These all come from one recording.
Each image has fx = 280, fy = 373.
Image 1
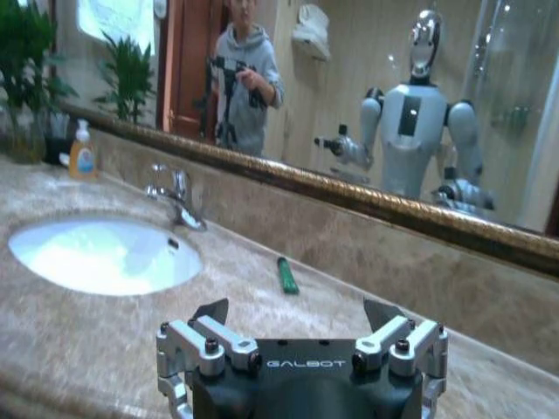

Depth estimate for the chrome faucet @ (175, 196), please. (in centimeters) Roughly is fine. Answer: The depth is 78 centimeters.
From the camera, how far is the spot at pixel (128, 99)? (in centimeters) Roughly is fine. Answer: That's 125 centimeters.
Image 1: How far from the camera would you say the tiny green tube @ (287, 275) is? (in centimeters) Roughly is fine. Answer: Approximately 62 centimeters.
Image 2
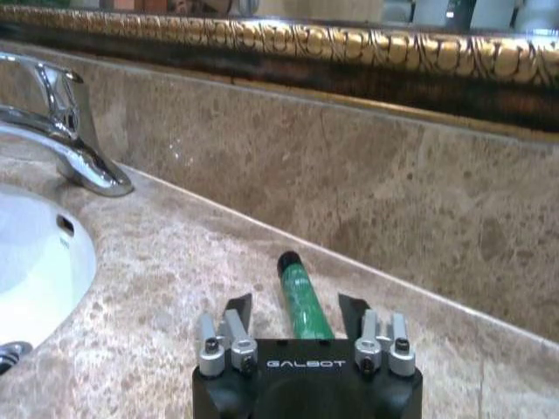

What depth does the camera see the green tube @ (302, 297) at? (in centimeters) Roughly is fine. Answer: About 23 centimeters.
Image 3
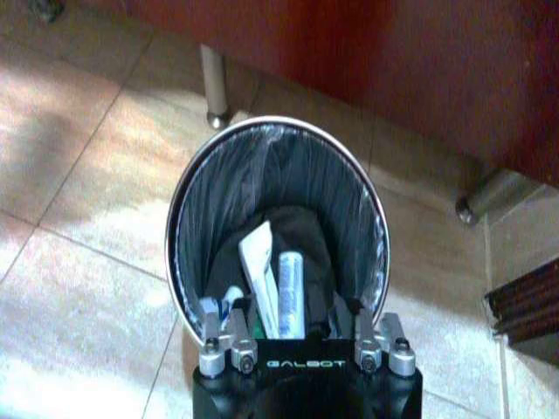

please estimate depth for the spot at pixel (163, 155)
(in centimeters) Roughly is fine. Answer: 62 centimeters.
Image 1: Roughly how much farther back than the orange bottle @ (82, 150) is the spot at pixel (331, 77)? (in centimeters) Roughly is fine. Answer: Roughly 173 centimeters.
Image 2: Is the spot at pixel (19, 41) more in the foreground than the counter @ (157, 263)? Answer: Nope.
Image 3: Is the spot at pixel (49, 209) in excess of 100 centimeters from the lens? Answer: Nope.
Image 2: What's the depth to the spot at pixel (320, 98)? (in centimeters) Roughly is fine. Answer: I'd say 29 centimeters.
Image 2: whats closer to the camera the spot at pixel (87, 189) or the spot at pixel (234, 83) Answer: The spot at pixel (234, 83), I think.
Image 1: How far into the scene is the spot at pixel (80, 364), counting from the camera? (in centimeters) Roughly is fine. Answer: It's about 35 centimeters away.
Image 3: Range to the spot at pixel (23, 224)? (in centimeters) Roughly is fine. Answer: Approximately 54 centimeters.
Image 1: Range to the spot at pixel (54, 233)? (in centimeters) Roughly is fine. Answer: Maybe 67 centimeters.
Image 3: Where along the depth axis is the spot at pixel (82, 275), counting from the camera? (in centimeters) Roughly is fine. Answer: Roughly 52 centimeters from the viewpoint.
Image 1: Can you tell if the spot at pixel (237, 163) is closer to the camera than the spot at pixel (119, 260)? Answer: Nope.
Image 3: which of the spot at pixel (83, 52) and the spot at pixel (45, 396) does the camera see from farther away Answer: The spot at pixel (83, 52) is further.
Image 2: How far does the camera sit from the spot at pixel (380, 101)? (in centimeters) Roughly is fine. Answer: Maybe 27 centimeters.
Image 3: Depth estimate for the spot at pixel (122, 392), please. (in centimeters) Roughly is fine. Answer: Approximately 46 centimeters.
